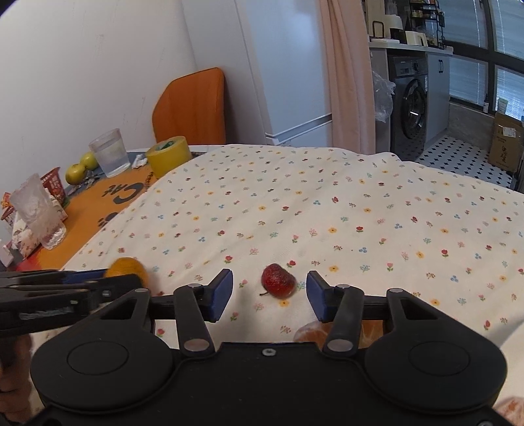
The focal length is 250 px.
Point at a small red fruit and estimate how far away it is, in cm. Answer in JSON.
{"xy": [279, 283], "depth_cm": 16.8}
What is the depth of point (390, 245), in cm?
19.1
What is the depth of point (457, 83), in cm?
158.3
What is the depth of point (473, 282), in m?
0.141
